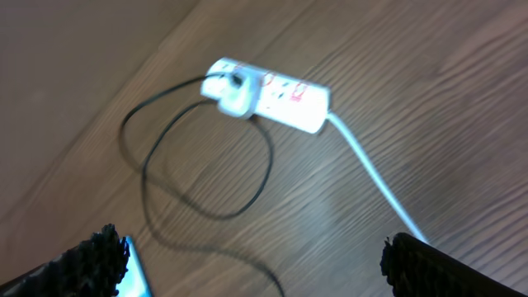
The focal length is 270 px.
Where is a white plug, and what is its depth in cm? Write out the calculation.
Location: (237, 103)
Edge pixels: (233, 116), (247, 70)
Size in pixels = √((247 − 233)² + (116 − 70)²) = 48 px
Real size ≈ 6.9 cm
Distance from the camera = focal length × real size / size in pixels = 270 × 6.9 / 48 = 38.8 cm
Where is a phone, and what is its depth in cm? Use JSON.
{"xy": [130, 280], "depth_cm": 47.5}
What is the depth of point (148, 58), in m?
0.52
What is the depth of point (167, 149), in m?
0.48
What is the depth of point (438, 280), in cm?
7.1
